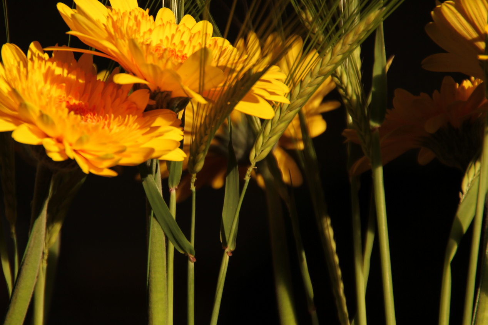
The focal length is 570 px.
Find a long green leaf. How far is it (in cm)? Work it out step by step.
Pixel: (230, 196)
Edges: (228, 248), (230, 119)
Apparent size = √((230 - 228)² + (248 - 119)²) = 129 px
True size ≈ 5.5 cm
Distance = focal length × true size / apparent size = 570 × 5.5 / 129 = 24.3 cm
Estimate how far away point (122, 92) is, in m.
0.214
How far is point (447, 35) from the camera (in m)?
0.252
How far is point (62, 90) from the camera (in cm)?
21.1
